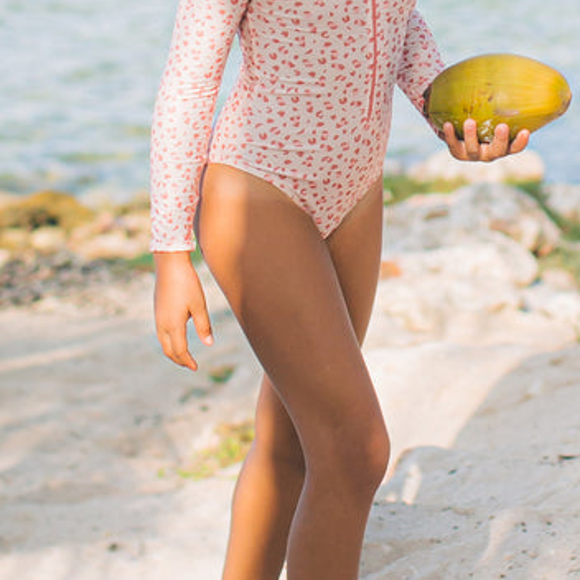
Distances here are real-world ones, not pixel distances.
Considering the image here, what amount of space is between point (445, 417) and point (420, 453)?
0.40m

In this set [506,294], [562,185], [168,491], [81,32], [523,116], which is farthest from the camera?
[81,32]

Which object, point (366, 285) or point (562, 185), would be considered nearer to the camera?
point (366, 285)

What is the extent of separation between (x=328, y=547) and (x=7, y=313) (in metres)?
4.13

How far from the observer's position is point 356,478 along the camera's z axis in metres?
2.37

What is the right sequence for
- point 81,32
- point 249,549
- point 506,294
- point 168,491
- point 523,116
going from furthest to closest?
point 81,32 > point 506,294 > point 168,491 > point 249,549 > point 523,116

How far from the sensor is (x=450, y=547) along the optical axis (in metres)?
3.23

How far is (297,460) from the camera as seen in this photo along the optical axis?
8.99 feet

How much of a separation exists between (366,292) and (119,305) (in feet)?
12.2

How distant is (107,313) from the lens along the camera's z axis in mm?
6108

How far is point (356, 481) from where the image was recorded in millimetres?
2372

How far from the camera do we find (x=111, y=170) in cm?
1000

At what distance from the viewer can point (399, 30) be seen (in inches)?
97.3

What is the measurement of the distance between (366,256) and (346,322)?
0.95ft

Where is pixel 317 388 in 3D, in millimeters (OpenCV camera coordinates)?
(52, 184, 2320)

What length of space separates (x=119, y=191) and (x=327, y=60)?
281 inches

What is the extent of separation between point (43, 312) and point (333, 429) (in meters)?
4.07

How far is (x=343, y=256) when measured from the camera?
8.42 feet

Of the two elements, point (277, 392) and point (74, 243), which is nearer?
point (277, 392)

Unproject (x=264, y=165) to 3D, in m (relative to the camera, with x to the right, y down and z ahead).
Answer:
(-0.05, -0.24, 2.39)

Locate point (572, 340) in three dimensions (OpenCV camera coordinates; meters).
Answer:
(1.20, 0.22, 5.14)

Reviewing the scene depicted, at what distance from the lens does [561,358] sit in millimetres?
4361

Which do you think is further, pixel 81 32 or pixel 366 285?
pixel 81 32
